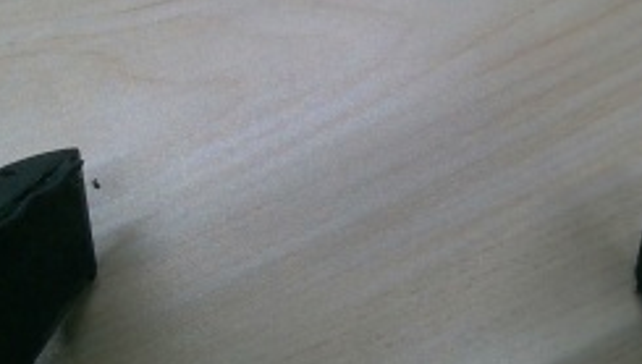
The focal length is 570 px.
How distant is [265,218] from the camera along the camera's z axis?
4.00 inches

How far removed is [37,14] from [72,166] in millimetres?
56

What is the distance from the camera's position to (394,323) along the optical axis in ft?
0.31

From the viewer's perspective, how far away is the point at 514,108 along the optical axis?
11.1 centimetres

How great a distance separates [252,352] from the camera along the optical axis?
9.3 cm

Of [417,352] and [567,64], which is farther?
[567,64]

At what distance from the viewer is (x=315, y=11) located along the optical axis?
0.12 m

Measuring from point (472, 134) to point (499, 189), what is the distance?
0.01m

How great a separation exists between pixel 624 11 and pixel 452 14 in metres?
0.04

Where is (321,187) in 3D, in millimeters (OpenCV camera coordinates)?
(0, 1, 104)

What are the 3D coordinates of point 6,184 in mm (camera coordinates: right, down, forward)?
(-41, 0, 74)

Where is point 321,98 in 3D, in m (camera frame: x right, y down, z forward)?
(0.000, -0.017, 0.111)

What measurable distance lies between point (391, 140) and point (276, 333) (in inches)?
1.61

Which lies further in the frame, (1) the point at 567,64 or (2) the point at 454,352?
(1) the point at 567,64

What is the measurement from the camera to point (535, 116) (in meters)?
0.11

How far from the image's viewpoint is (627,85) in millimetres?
113

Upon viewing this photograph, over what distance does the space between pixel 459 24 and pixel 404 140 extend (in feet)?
0.10

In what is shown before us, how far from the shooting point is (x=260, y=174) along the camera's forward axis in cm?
10.5

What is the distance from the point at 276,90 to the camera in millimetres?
112
